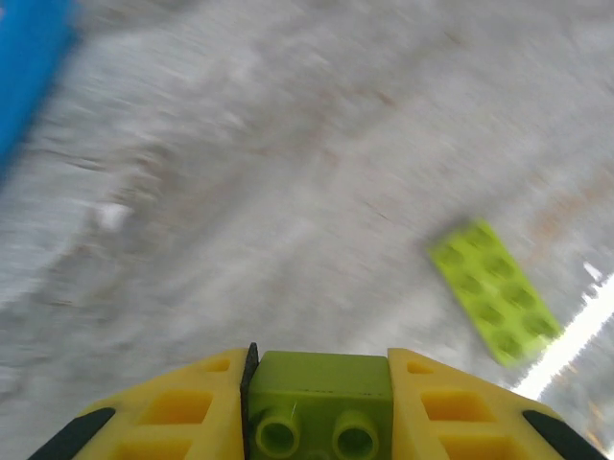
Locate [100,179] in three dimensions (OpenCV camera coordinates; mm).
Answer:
(-147, -35, 259)

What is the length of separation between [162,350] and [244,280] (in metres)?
0.068

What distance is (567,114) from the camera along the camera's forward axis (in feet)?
0.647

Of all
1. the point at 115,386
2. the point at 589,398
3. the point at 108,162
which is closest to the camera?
the point at 589,398

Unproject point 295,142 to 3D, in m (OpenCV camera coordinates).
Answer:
(-0.010, -0.054, 0.230)

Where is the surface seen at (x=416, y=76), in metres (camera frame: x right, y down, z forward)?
(0.061, -0.090, 0.219)

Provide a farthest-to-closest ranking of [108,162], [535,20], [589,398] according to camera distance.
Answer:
1. [108,162]
2. [535,20]
3. [589,398]

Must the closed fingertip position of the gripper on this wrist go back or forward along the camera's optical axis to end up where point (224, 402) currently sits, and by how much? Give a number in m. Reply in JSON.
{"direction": "back", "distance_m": 0.028}

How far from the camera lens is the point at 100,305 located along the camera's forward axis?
24.5 cm

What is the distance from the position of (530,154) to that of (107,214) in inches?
10.31

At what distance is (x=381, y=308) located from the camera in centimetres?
20.5

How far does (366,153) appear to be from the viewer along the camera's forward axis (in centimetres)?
21.9

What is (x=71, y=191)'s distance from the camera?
263 mm

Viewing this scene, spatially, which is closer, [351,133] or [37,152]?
[351,133]

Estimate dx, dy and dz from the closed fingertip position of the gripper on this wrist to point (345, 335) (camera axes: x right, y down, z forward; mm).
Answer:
(17, 23, 114)

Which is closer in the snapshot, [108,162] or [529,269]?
[529,269]

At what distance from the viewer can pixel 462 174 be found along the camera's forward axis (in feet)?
0.673

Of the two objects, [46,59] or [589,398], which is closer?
[589,398]

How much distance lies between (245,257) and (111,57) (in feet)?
0.601

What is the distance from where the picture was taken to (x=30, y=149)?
0.277m

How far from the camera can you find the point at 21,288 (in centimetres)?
26.1

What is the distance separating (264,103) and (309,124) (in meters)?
0.034

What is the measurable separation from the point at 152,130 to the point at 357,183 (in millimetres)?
146

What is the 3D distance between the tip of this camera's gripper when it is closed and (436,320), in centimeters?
12.4

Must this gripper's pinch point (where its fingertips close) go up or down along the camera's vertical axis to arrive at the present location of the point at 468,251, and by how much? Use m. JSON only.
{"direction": "up", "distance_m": 0.025}

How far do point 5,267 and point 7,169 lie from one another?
0.237 ft

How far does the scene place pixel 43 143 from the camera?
0.902 feet
